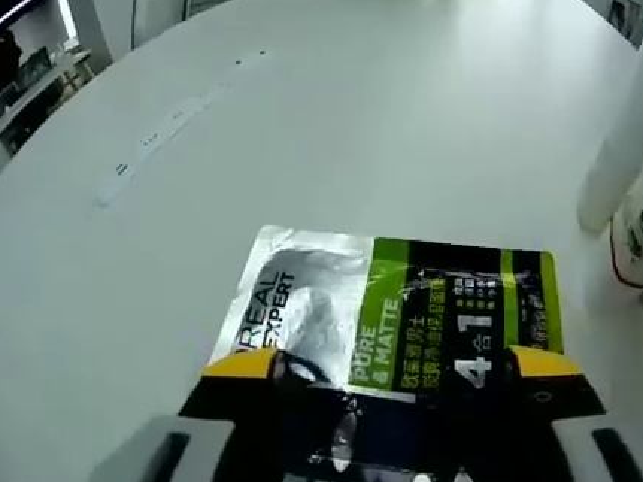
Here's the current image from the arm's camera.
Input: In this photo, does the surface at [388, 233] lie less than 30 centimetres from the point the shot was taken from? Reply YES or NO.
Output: YES
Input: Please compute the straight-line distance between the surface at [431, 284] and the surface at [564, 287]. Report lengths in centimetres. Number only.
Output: 7.2
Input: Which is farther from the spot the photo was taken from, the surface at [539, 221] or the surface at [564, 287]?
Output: surface at [539, 221]
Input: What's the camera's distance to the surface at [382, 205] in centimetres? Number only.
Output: 17.4
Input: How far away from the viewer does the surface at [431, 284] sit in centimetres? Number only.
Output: 13.4
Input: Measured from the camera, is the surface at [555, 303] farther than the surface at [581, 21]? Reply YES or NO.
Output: NO
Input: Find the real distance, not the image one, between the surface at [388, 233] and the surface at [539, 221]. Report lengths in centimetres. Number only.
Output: 8.9
